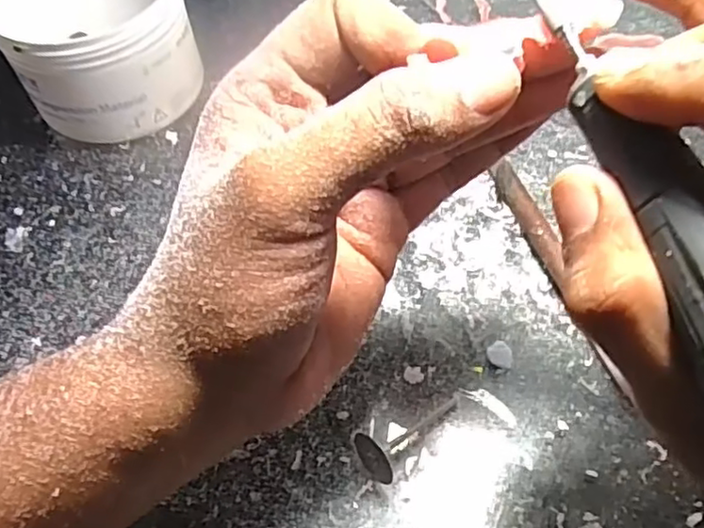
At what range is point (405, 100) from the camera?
6.04 inches

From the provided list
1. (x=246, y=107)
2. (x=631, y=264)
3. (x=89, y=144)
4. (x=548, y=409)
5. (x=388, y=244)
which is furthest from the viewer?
(x=89, y=144)

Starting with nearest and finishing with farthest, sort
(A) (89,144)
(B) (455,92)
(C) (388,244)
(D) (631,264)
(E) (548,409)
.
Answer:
(D) (631,264), (B) (455,92), (C) (388,244), (E) (548,409), (A) (89,144)

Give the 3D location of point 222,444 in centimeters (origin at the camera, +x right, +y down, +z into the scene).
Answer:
(-3.9, 5.5, 19.0)

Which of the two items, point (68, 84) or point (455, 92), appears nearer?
point (455, 92)

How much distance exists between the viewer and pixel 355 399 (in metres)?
0.25

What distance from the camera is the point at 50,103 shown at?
0.34 meters

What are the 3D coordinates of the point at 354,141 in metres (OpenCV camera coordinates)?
(0.001, -0.028, 0.153)

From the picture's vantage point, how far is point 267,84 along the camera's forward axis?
0.19 meters

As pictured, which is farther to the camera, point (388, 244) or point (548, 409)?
point (548, 409)

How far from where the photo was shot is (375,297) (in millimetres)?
211

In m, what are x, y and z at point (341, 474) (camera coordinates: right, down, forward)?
(-0.004, 0.080, 0.235)

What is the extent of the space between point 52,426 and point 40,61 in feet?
0.68

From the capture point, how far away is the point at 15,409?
17.2cm

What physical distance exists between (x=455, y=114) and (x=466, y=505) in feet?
0.47

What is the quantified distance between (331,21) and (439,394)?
14.2 centimetres

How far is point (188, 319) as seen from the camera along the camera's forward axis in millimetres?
164

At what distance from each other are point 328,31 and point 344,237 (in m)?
0.06

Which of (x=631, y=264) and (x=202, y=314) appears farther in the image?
(x=202, y=314)

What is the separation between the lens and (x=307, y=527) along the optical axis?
0.22m

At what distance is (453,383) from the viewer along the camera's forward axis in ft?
0.84

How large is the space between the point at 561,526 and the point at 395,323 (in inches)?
4.13

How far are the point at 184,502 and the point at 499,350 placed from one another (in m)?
0.14
